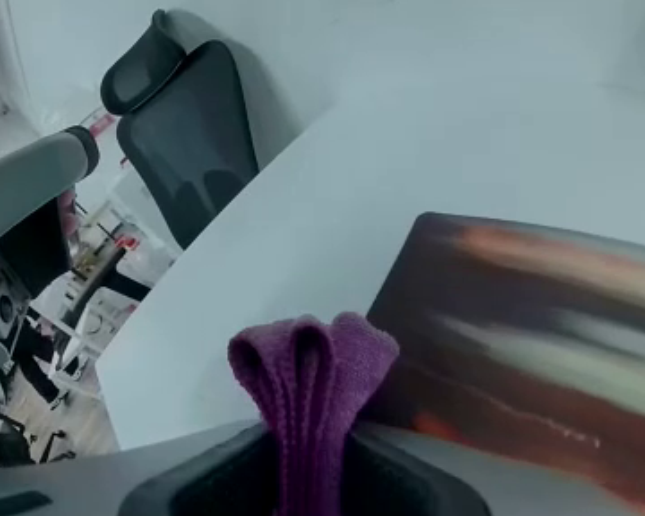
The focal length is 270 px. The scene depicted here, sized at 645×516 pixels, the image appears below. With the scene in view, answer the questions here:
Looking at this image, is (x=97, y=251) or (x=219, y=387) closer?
(x=219, y=387)

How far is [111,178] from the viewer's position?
1134 mm

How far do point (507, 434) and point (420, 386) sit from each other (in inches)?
1.81

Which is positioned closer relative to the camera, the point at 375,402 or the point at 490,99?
the point at 375,402

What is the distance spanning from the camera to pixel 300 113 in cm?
58.2

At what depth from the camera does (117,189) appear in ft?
3.595

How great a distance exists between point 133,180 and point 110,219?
116.50 inches

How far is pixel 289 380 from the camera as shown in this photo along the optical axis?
3.59 inches

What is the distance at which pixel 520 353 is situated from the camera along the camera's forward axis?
109 millimetres

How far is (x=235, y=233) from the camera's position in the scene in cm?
31.1

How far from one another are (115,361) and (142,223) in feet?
3.975

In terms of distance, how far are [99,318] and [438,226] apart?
220.3 centimetres

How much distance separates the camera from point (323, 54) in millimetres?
445

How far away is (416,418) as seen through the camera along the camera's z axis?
0.110 meters

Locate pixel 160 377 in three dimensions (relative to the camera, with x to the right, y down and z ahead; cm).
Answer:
(-14.4, 10.3, 20.4)

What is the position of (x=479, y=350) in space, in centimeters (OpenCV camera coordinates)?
(7.8, 4.4, 11.9)

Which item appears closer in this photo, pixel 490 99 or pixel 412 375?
pixel 412 375

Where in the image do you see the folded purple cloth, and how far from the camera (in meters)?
(309, 427), 0.086 meters
